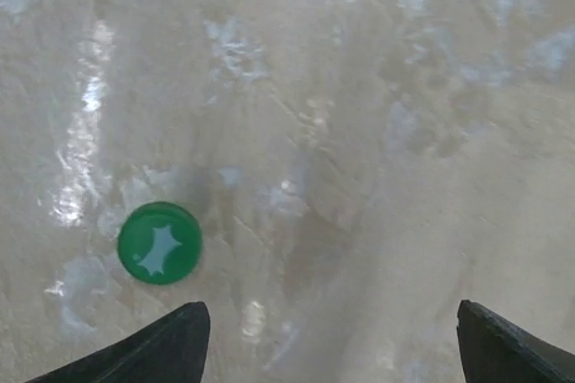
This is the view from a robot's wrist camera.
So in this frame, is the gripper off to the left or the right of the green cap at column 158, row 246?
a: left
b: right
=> b
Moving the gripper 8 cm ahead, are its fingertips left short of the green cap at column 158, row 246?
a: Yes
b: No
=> b
